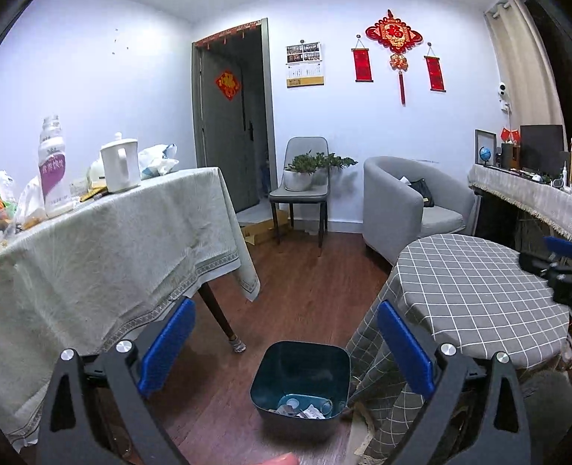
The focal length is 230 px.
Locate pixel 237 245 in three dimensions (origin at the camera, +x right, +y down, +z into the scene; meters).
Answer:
(-0.143, 0.038, 0.662)

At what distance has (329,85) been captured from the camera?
5.114 ft

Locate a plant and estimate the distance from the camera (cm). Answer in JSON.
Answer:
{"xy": [301, 182], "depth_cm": 158.3}

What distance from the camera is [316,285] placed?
4.201 feet

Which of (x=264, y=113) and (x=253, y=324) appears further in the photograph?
(x=264, y=113)

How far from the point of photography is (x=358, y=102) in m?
1.545

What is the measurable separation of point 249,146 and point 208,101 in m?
0.829

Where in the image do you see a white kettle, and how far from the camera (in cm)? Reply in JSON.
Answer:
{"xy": [121, 166], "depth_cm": 35.4}

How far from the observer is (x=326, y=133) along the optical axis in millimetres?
1728

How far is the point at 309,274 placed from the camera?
1.396m

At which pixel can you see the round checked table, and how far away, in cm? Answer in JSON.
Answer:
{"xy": [473, 286], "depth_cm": 33.6}

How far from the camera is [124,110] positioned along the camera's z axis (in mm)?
1246

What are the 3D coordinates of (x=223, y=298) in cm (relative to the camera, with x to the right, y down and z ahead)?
(-34.6, 36.8, 121.1)

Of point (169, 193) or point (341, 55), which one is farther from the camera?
point (341, 55)

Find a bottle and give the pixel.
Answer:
(53, 173)

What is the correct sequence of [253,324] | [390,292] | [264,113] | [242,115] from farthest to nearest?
[264,113]
[242,115]
[253,324]
[390,292]

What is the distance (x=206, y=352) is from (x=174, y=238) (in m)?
0.635

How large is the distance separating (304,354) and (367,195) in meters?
1.108

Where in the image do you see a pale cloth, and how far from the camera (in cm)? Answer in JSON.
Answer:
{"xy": [99, 241], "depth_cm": 29.7}

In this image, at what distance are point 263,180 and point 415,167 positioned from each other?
207.1 cm

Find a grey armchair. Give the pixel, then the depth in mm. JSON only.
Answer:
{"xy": [405, 200], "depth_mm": 1035}

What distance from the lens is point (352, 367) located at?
1.806 feet

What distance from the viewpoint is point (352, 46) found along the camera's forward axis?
1355 mm
